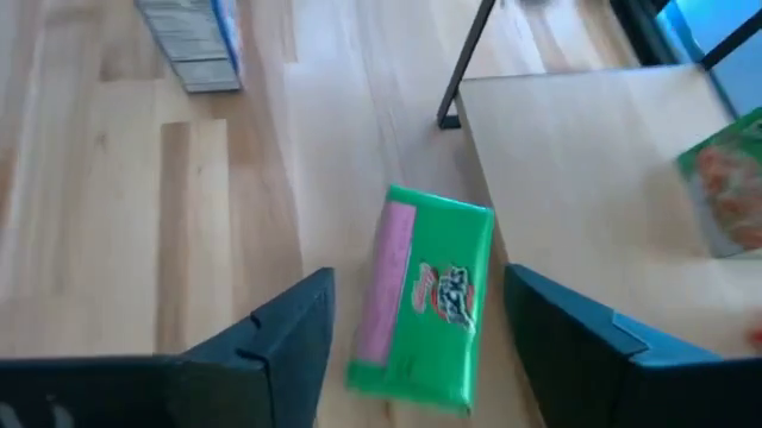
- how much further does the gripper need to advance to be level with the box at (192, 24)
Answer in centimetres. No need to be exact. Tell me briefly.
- Approx. 15 cm.
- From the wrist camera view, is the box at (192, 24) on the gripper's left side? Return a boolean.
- true
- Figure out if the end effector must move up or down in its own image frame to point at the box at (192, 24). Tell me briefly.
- Go up to aim at the box at (192, 24).
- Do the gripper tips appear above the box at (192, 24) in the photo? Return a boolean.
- False.
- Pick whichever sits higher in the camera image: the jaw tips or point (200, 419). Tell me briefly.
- In the camera image, the jaw tips appear higher than point (200, 419).
